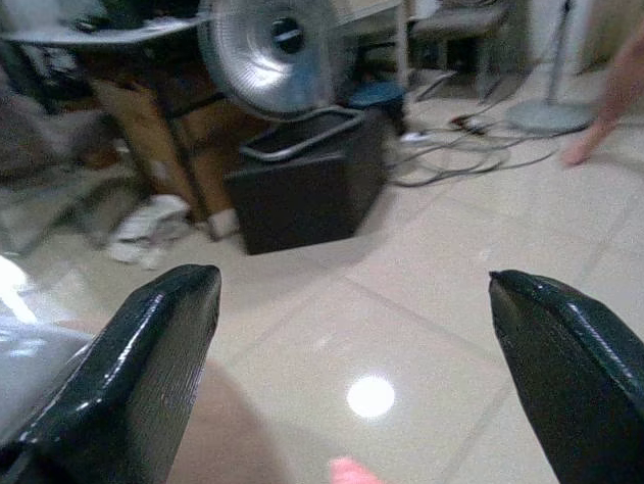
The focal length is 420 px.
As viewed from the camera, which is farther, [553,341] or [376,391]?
[376,391]

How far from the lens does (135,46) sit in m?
1.06

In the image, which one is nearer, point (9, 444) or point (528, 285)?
point (9, 444)

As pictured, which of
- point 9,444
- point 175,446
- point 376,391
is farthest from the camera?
point 376,391

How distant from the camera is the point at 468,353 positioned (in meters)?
0.94

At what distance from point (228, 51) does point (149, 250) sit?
2.285 feet

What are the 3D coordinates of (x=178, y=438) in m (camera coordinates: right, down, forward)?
(-0.028, 0.039, 0.082)

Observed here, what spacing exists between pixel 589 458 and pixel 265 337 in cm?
101.7

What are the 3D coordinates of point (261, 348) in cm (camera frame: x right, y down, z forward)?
(-14.8, 26.3, 102.4)

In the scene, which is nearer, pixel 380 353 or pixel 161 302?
pixel 161 302

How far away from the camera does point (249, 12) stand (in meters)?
1.06

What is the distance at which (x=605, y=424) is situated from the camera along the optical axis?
6.4 cm

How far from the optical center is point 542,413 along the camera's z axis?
0.08m

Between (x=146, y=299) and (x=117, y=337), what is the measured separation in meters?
0.01

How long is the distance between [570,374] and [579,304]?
1.3 cm

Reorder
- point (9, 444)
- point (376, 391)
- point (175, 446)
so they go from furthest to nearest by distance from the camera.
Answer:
point (376, 391)
point (175, 446)
point (9, 444)

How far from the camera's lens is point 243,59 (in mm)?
1084

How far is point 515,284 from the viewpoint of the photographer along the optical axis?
0.302 ft

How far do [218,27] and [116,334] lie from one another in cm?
113.9

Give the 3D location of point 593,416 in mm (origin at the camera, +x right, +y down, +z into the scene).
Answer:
(44, 28, 66)

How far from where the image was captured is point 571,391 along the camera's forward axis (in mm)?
72

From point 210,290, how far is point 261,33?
1.14 meters

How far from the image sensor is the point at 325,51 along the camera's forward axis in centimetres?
116.1
